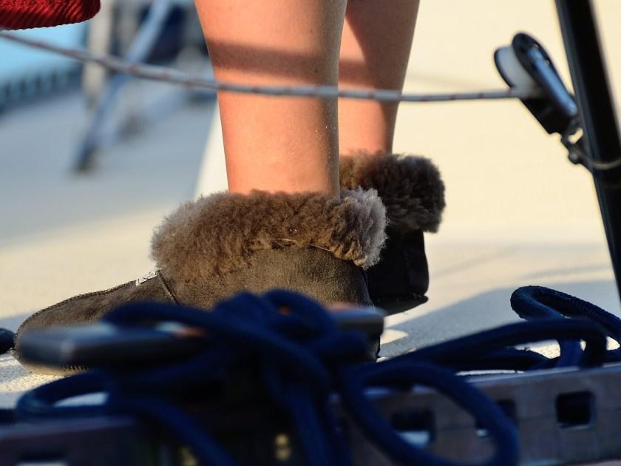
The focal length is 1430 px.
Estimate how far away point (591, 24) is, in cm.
82.4
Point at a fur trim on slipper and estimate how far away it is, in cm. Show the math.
Location: (267, 227)
Edges: (151, 242), (384, 218)
Size in pixels = sqrt((384 - 151)^2 + (242 - 218)^2) = 234 px
True size: about 16.6 cm
Distance from the camera = focal length * true size / size in pixels = 1430 * 16.6 / 234 = 101.4 cm
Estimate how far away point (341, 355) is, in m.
0.748
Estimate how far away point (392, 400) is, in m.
0.788
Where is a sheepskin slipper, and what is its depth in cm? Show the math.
Location: (247, 254)
Edges: (19, 328), (383, 225)
Size in pixels = sqrt((383 - 19)^2 + (328 - 225)^2) = 378 px
True size: about 26.9 cm
Distance from the camera = focal length * true size / size in pixels = 1430 * 26.9 / 378 = 101.8 cm
